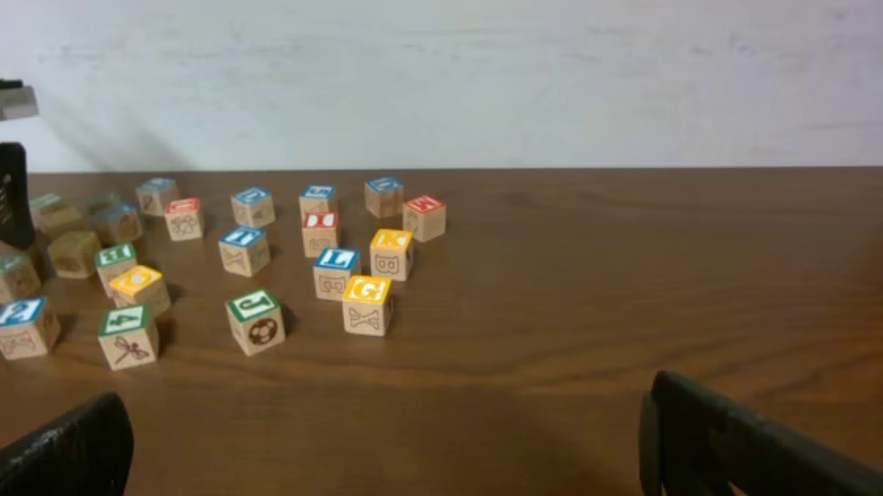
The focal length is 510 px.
Prompt: Estimate the left/right move needed to align the gripper with the pale block near (252, 310). Answer in metres. Format: JSON Use signs: + is right.
Response: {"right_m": -0.085}

Prompt: Going 0.4 m along the direction the fingers point: short of the pale block near (252, 310) still? Format: JSON
Response: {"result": false}

